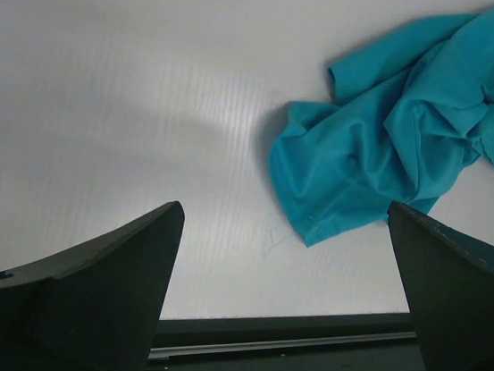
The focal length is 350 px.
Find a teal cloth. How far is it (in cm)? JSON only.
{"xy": [451, 90], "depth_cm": 27.5}
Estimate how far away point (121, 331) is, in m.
0.10
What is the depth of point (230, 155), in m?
0.26
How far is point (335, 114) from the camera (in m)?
0.27
